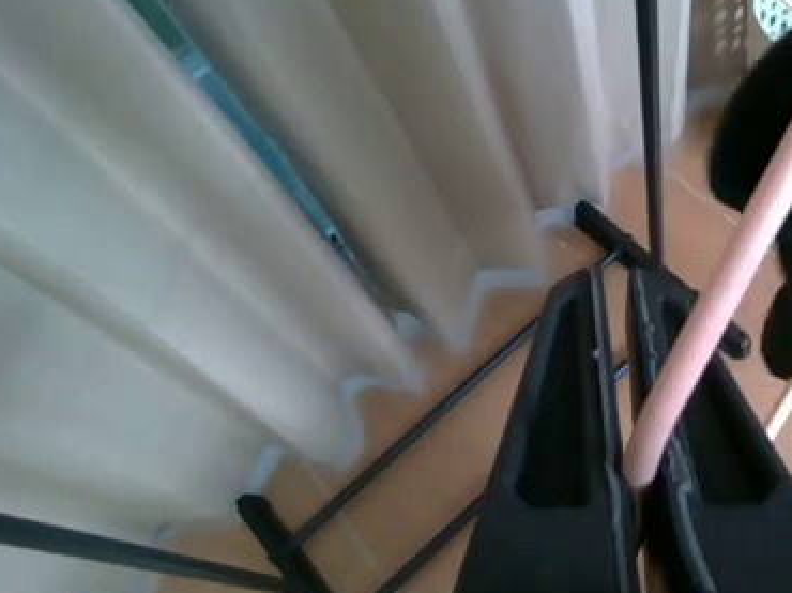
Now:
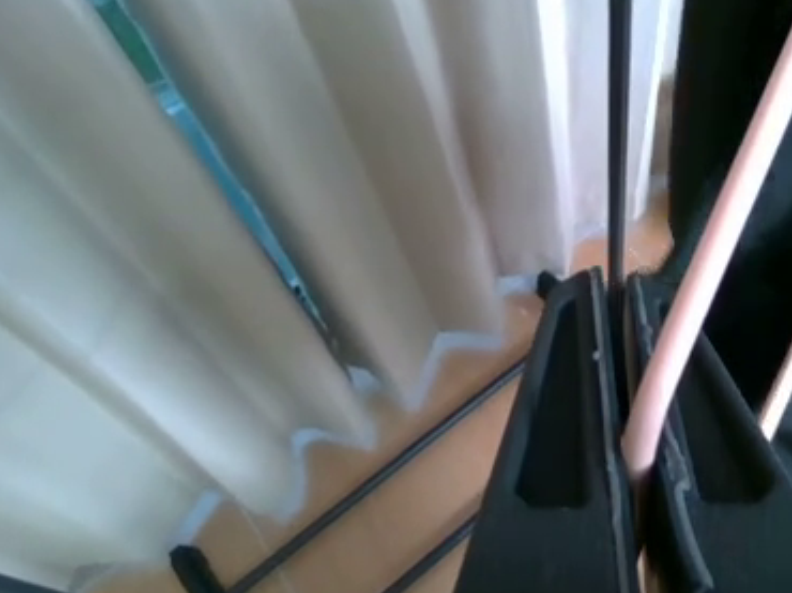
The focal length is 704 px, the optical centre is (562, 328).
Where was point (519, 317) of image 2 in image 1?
[559, 250]
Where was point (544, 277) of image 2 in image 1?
[582, 207]
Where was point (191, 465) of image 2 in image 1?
[252, 421]
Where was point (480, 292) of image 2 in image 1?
[518, 228]
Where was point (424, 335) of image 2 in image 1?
[464, 274]
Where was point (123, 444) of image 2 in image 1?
[178, 400]
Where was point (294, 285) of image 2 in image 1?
[330, 233]
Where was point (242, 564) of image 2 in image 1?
[306, 509]
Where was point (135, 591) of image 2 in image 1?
[209, 541]
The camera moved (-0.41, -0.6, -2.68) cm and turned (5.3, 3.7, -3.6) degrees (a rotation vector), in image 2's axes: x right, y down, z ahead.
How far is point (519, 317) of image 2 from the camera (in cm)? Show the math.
Same point in image 1: (559, 250)
Lens distortion: small
Without the rotation = (559, 250) rotated by (-5.3, -3.7, 3.6) degrees = (516, 314)
Shift in x = 516 − 519 = -3 px, too small to triangulate
Estimated depth ≈ 134.1 cm
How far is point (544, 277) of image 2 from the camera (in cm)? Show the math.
Same point in image 1: (582, 207)
Lens distortion: small
Without the rotation = (582, 207) rotated by (-5.3, -3.7, 3.6) degrees = (542, 273)
Shift in y = 273 − 277 = -4 px, too small to triangulate
Estimated depth ≈ 133.1 cm
